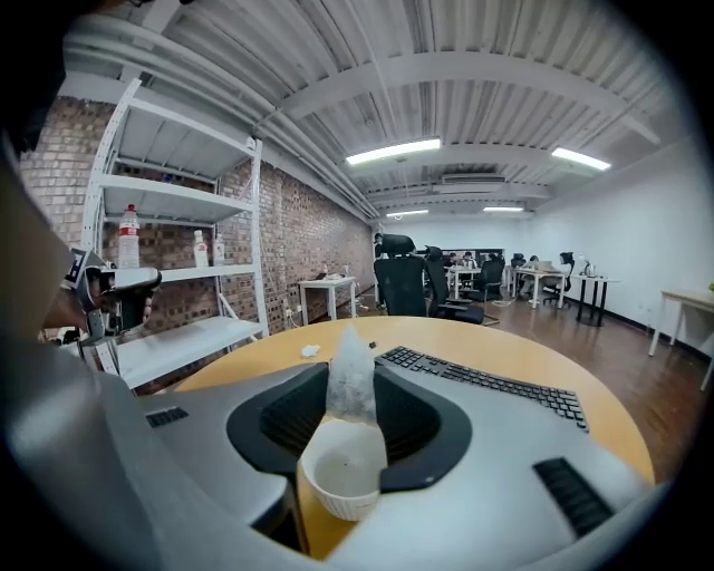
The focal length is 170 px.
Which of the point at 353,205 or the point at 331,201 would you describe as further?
the point at 353,205

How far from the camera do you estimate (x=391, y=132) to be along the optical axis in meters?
1.874

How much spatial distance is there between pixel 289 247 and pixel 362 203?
96.76 inches

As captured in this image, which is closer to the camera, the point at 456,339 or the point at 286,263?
the point at 456,339

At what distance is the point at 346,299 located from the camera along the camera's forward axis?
383.6cm

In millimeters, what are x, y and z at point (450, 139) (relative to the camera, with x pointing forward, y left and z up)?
(1887, -1415, 2173)

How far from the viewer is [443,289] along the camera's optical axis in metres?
1.713

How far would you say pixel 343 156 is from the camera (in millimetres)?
2449

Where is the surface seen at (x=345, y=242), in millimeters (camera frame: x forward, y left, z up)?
(3837, 260, 953)

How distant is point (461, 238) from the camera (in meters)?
4.188

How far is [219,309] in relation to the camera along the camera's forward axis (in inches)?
49.19

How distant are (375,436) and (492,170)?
4341 millimetres

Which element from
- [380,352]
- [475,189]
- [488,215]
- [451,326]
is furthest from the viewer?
[488,215]

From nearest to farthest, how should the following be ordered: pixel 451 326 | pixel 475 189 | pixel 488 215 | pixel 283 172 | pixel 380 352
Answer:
pixel 380 352 < pixel 451 326 < pixel 283 172 < pixel 475 189 < pixel 488 215

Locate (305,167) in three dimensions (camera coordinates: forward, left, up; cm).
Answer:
(235.1, 83.0, 187.4)

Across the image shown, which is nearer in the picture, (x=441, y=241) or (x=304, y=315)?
(x=304, y=315)

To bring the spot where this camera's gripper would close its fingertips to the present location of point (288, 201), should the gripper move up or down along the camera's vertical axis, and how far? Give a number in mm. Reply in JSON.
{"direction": "up", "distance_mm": 1198}

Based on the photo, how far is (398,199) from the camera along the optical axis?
406.0 centimetres

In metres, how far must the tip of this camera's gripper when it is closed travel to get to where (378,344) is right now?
0.423

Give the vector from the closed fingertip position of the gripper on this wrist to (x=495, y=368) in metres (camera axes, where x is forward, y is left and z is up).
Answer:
(0.195, -0.332, -0.146)

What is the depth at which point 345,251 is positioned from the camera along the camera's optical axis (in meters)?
3.832

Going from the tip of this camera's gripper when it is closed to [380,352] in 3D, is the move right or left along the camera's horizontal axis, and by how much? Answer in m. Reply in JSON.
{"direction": "right", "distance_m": 0.075}

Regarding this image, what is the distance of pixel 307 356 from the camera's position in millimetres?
434

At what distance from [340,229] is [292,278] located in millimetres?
1848

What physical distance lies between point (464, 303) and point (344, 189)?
9.233 feet

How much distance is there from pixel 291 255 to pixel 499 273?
116.53 inches

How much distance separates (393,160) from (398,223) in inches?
95.55
